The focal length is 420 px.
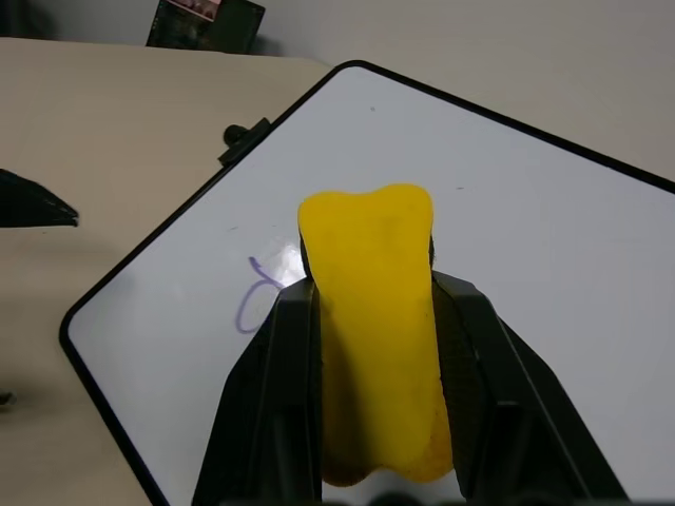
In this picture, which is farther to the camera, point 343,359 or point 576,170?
point 576,170

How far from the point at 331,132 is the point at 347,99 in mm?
22

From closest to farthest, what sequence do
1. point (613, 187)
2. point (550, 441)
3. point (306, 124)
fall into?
point (550, 441) < point (613, 187) < point (306, 124)

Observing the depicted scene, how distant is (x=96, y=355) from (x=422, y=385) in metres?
0.15

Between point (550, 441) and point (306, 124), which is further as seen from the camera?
point (306, 124)

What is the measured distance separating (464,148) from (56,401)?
0.668 feet

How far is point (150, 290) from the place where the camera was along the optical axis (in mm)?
183

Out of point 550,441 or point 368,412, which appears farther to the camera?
point 368,412

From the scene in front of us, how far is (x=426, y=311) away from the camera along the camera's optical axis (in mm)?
91

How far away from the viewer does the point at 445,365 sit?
0.08 metres

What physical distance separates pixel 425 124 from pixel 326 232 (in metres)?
0.11

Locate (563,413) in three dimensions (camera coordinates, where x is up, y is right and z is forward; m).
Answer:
(-0.024, 0.035, 0.062)

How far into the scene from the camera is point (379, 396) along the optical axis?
0.281 ft

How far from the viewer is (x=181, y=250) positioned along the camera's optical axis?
190 mm

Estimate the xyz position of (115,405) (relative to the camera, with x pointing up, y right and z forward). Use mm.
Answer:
(-60, -85, 161)

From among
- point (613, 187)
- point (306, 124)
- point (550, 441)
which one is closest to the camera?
point (550, 441)

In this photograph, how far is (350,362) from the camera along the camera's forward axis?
88 millimetres

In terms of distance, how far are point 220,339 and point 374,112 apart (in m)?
0.13

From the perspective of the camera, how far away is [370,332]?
0.09 meters

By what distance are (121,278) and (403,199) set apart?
0.468 feet

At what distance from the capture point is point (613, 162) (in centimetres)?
15.8

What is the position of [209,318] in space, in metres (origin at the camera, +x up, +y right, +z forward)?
(-0.027, -0.050, 0.170)

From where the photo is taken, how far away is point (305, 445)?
0.06 meters
